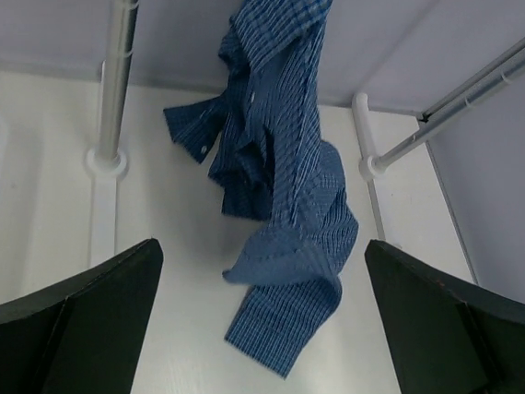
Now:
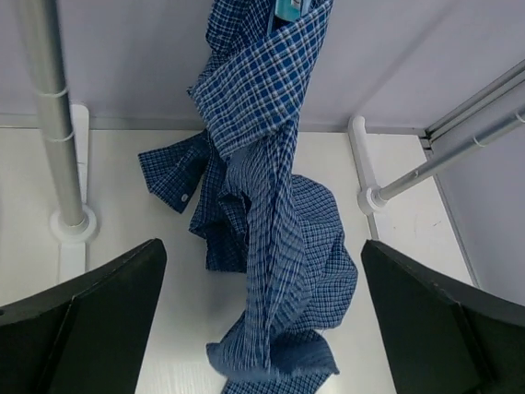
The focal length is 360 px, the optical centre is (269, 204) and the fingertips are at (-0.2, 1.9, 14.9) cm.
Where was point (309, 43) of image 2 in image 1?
out of view
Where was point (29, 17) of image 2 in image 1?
out of view
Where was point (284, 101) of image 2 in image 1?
[316, 4]
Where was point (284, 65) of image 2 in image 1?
out of view
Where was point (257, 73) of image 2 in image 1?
out of view
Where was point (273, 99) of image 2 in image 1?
[307, 2]
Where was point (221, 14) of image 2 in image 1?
out of view
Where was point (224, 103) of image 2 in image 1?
[264, 19]
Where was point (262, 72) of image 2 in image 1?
out of view
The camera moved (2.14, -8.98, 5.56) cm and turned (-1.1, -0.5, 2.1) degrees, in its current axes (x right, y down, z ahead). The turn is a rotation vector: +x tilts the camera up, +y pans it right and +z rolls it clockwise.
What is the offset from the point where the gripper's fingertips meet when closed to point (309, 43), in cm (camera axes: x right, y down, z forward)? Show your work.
Match in image 1: out of view, so can't triangulate
Depth ≈ 18.3 cm
Right of the camera = (x − centre x) × depth ÷ focal length = (309 − 269) × 18.3 ÷ 360 = 2.0 cm
Down from the camera = (y − centre y) × depth ÷ focal length = (43 − 204) × 18.3 ÷ 360 = -8.2 cm
Offset = (right, down, depth) − fingertips = (2.0, -8.2, 18.3) − (-0.2, 1.9, 14.9) = (2.2, -10.1, 3.4) cm
Between the fingers? no
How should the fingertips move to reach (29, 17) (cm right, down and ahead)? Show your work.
Match in image 1: out of view, so can't triangulate
Depth ≈ 17.6 cm
Right of the camera ≈ -11.9 cm
Down from the camera ≈ -9.2 cm
Offset = (right, down, depth) − fingertips = (-11.9, -9.2, 17.6) − (-0.2, 1.9, 14.9) = (-11.7, -11.1, 2.7) cm
Between the fingers? no
